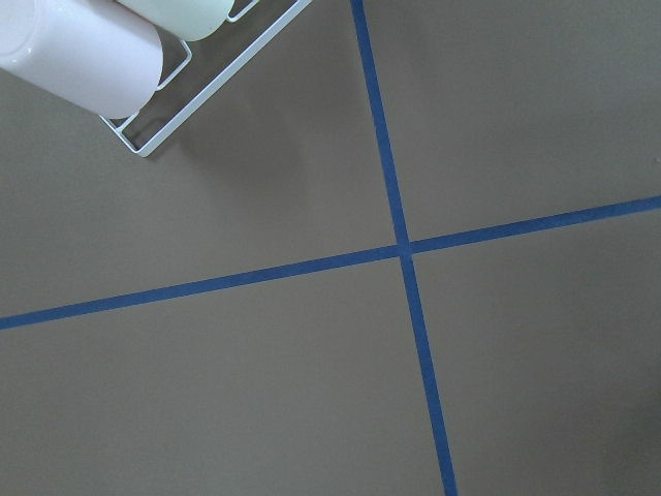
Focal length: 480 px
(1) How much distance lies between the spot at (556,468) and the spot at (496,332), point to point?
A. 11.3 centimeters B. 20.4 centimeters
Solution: A
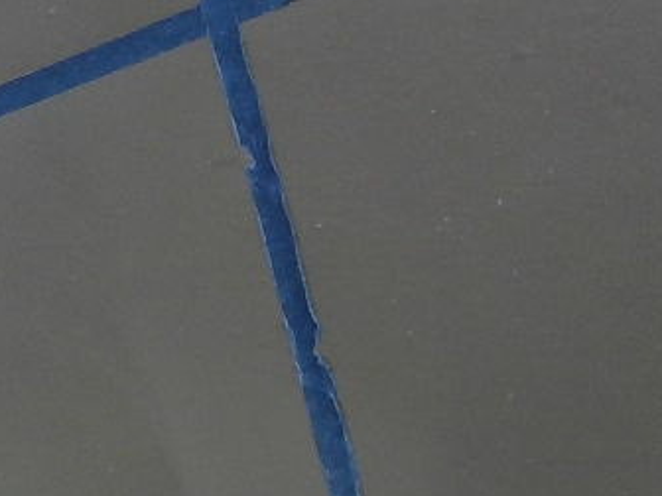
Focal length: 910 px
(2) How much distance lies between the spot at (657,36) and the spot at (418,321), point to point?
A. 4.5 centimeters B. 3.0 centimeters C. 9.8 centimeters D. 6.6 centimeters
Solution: C
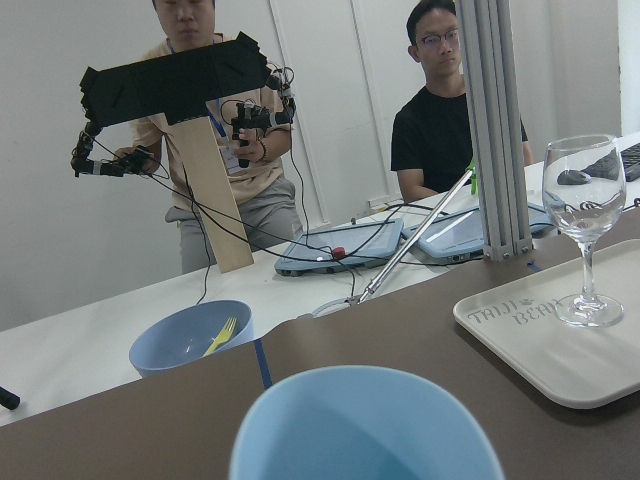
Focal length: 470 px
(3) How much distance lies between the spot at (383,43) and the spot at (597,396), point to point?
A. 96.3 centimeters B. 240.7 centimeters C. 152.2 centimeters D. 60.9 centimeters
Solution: B
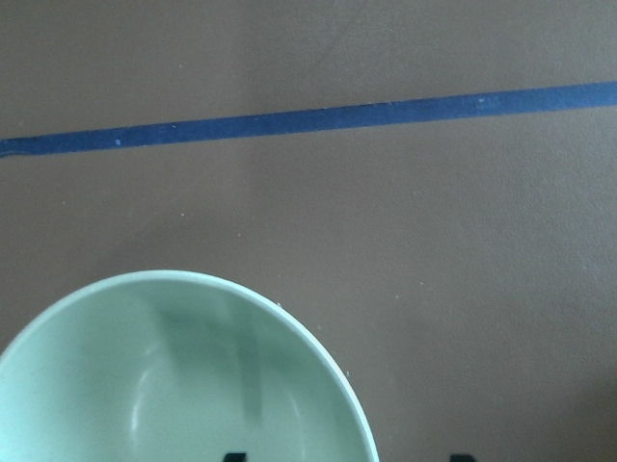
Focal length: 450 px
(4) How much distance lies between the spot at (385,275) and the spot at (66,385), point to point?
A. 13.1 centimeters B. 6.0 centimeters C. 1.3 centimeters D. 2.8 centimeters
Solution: A
